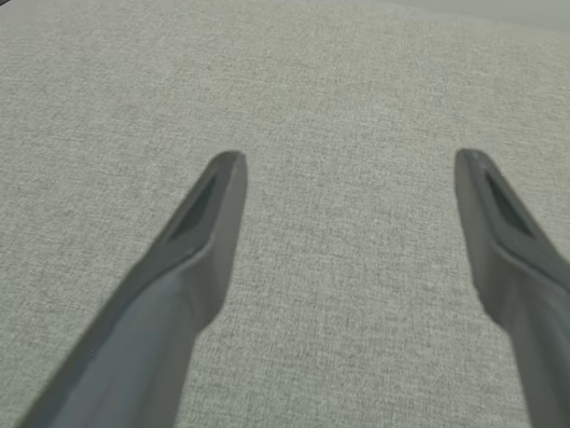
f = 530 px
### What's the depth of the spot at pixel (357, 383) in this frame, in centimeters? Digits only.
20.8

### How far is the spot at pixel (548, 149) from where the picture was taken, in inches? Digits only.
11.5

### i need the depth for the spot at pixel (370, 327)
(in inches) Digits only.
8.7

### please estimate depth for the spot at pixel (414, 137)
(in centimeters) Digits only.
29.4

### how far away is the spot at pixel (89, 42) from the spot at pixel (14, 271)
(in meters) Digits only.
0.187

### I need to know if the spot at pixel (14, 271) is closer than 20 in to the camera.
yes

